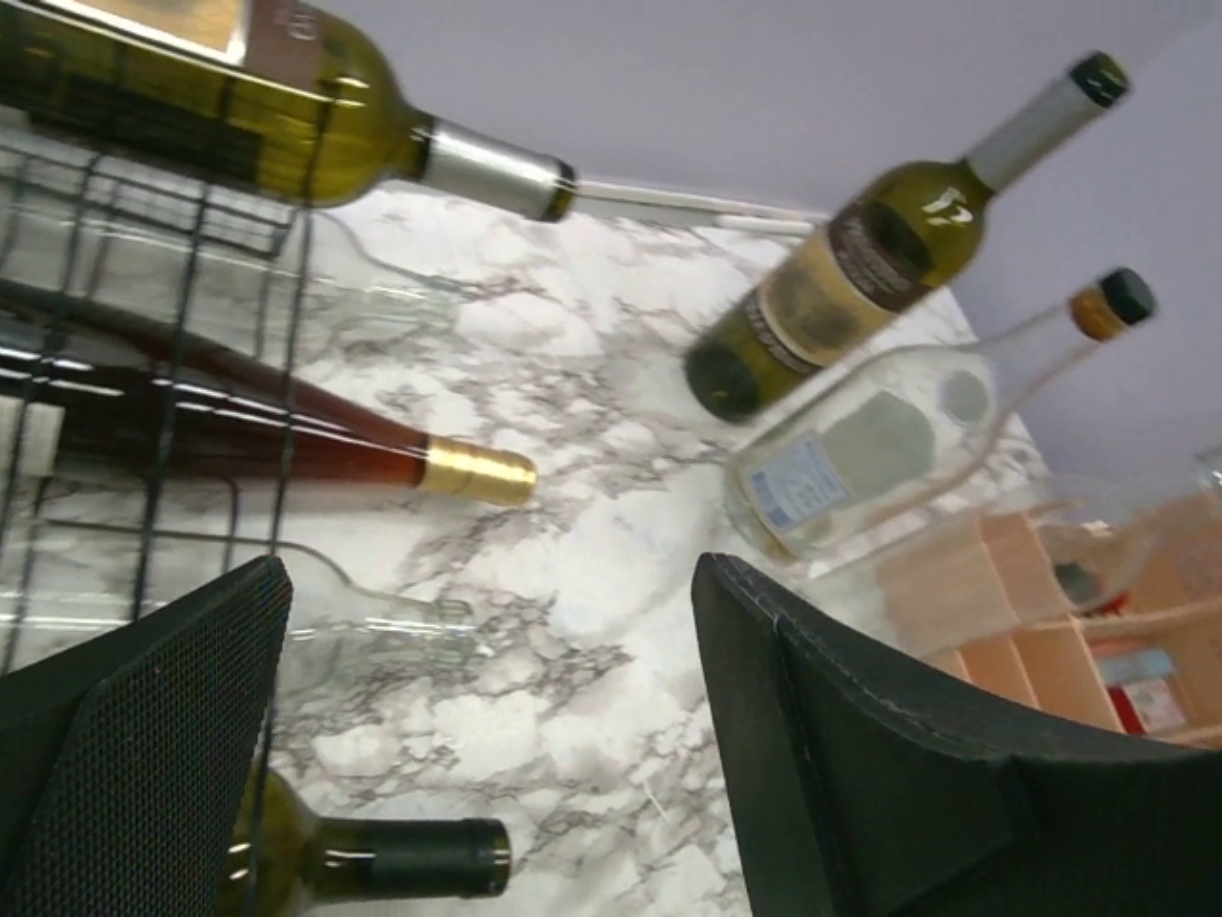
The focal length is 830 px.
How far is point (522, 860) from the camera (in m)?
0.390
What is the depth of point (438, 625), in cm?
35.8
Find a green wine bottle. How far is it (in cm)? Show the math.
Position in the image: (894, 243)
Endpoints: (867, 185), (950, 280)
Size in pixels = √((950 − 867)² + (280 − 185)²) = 126 px
True size ≈ 7.1 cm
Depth = focal length × true size ÷ size in pixels = 830 × 7.1 ÷ 126 = 46.8 cm
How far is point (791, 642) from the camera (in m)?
0.102
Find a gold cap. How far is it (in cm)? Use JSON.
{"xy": [478, 472], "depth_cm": 41.8}
